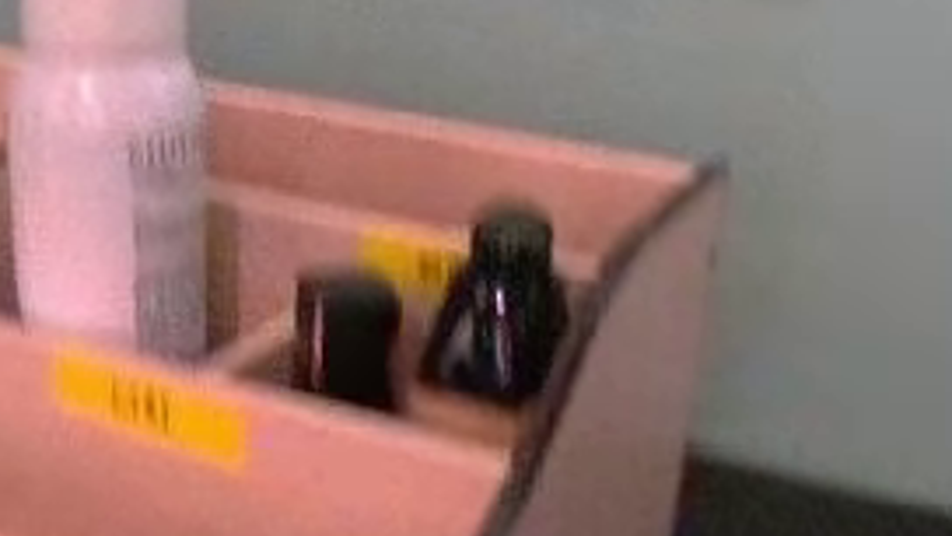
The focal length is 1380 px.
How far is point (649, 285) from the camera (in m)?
0.295
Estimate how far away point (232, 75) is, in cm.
53.9
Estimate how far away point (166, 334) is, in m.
0.319
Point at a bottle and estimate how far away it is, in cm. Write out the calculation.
Position in the image: (110, 110)
Opposite edges: (8, 129), (204, 129)
Span in pixels = 204 - 8 = 196 px
Actual span: about 4.3 cm
Distance = focal length * actual span / span in pixels = 1380 * 4.3 / 196 = 30.3 cm
